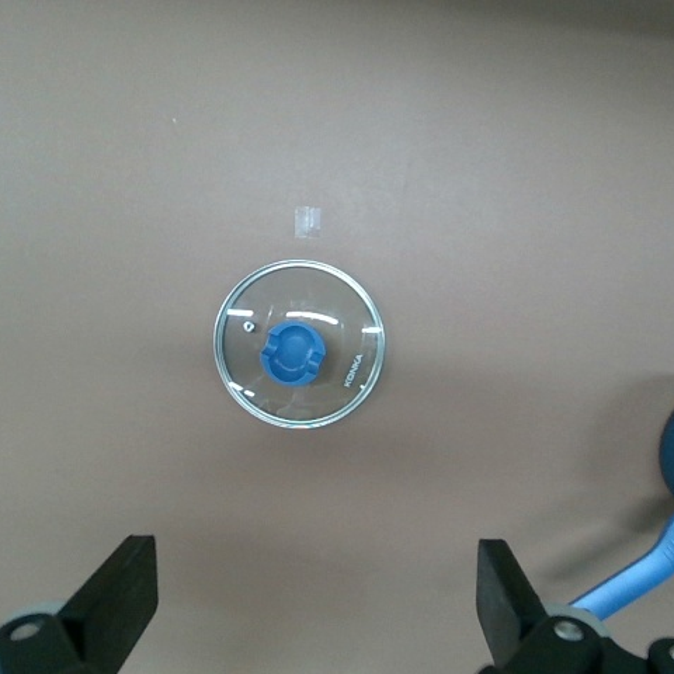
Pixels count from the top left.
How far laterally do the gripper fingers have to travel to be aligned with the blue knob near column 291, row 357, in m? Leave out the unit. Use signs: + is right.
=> -0.048
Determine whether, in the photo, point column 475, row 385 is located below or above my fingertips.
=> Above.
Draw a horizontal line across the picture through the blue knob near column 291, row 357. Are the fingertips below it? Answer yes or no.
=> Yes.
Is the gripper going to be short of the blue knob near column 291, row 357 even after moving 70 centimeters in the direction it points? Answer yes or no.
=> No.
